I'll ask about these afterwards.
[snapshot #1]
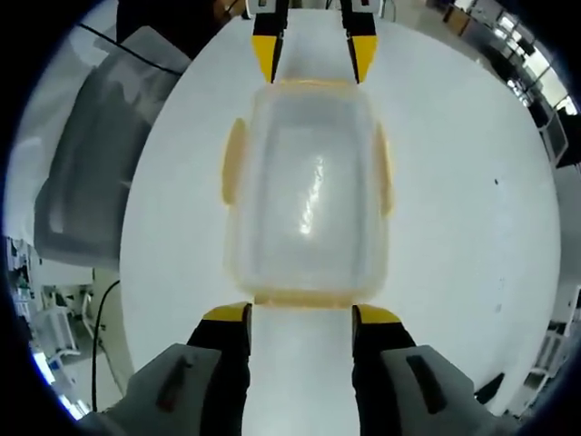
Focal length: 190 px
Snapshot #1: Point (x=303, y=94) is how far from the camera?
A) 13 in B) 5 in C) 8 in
C)
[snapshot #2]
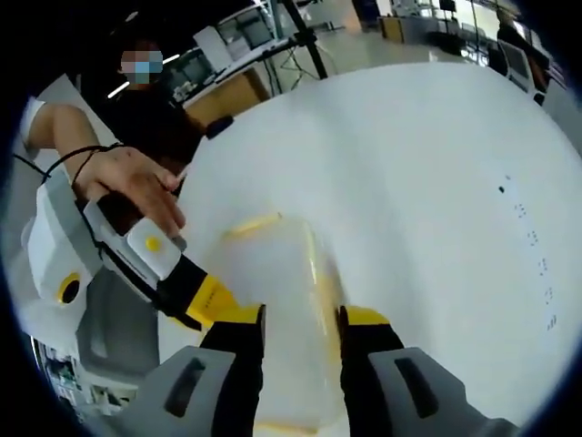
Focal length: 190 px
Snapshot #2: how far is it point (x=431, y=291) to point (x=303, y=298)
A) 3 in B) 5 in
B)
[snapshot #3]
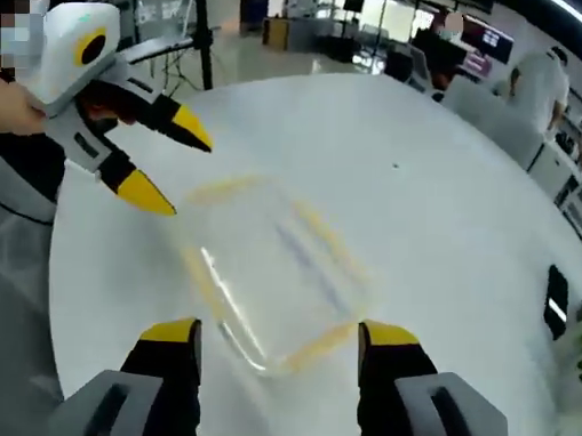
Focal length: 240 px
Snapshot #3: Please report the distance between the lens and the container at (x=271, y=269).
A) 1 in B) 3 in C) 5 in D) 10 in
D)
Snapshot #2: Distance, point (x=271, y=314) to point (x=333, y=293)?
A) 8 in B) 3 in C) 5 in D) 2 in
B)
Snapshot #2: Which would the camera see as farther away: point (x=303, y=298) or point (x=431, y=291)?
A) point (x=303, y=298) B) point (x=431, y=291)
A)
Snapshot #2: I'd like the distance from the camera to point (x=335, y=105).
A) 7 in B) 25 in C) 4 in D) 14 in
D)
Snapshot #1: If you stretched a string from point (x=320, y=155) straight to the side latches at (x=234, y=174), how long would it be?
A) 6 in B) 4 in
B)
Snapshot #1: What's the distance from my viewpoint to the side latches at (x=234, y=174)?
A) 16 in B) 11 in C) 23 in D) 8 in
D)
